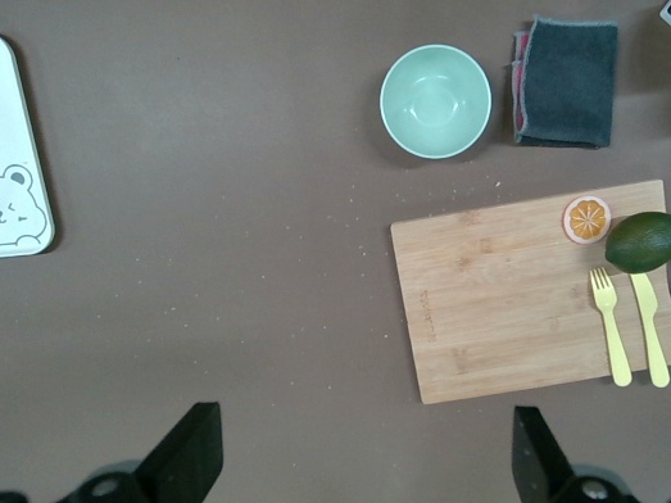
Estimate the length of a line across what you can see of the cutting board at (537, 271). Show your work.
Real size ≈ 23.5 cm
Edges: (525, 201), (556, 382)
Size in the image = √((556 − 525)² + (382 − 201)²) = 184 px
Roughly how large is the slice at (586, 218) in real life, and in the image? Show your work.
Real size ≈ 5.7 cm
Edges: (586, 195), (586, 243)
Size in the image = 243 − 195 = 48 px
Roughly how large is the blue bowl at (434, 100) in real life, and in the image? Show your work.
Real size ≈ 12.1 cm
Edges: (435, 45), (435, 158)
Size in the image = 158 − 45 = 113 px
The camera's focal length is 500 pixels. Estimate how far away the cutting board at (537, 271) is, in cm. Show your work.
Distance from the camera = focal length × real size ÷ size in the image = 500 × 23.5 ÷ 184 = 63.9 cm
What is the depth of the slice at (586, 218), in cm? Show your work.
Distance from the camera = focal length × real size ÷ size in the image = 500 × 5.7 ÷ 48 = 59.4 cm
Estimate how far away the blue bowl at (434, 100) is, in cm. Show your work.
Distance from the camera = focal length × real size ÷ size in the image = 500 × 12.1 ÷ 113 = 53.5 cm
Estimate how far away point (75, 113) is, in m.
0.596
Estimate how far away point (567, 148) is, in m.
0.594
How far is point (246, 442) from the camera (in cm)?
66.8
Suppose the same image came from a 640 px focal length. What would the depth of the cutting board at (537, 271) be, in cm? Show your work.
Distance from the camera = focal length × real size ÷ size in the image = 640 × 23.5 ÷ 184 = 81.7 cm
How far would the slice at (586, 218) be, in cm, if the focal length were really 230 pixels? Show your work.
Distance from the camera = focal length × real size ÷ size in the image = 230 × 5.7 ÷ 48 = 27.3 cm
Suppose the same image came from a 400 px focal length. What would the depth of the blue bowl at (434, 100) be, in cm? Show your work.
Distance from the camera = focal length × real size ÷ size in the image = 400 × 12.1 ÷ 113 = 42.8 cm
